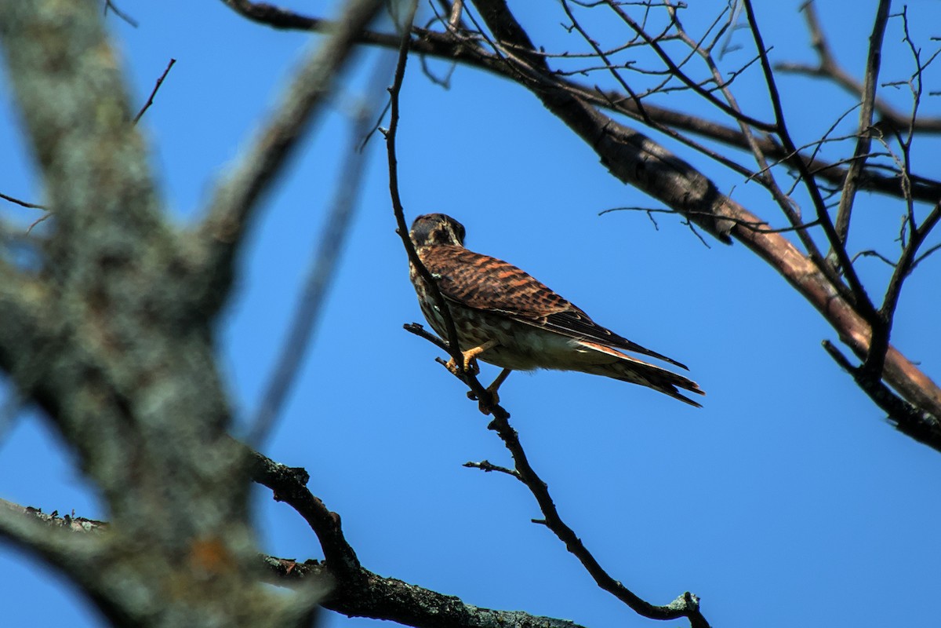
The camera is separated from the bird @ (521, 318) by 41.7 inches.
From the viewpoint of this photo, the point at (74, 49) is 21.7 inches away.
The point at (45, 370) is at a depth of 21.2 inches.
